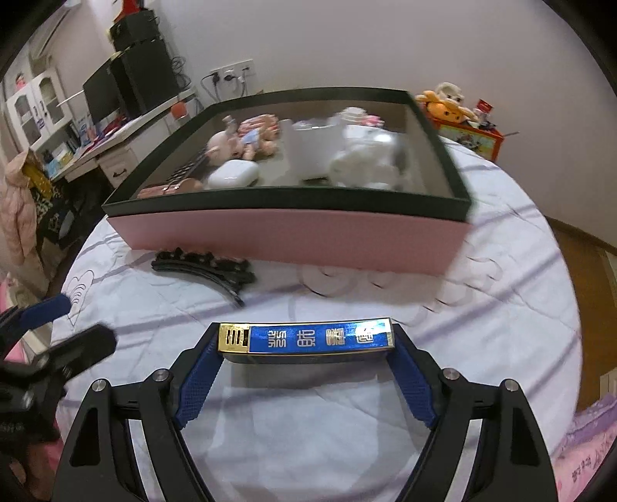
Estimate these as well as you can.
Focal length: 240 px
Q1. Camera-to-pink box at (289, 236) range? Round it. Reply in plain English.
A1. The pink box at (289, 236) lies at roughly 5 in from the camera.

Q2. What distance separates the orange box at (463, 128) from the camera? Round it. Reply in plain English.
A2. The orange box at (463, 128) sits 25 in from the camera.

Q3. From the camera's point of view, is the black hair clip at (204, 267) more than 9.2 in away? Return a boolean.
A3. false

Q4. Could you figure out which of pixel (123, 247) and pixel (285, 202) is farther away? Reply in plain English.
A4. Of pixel (123, 247) and pixel (285, 202), the one farther from the camera is pixel (123, 247).

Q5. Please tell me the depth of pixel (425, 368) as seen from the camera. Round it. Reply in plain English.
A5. Along the camera's viewing axis, pixel (425, 368) is 3 in out.

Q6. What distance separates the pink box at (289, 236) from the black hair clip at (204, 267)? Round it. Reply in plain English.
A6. distance from the pink box at (289, 236) to the black hair clip at (204, 267) is roughly 3 in

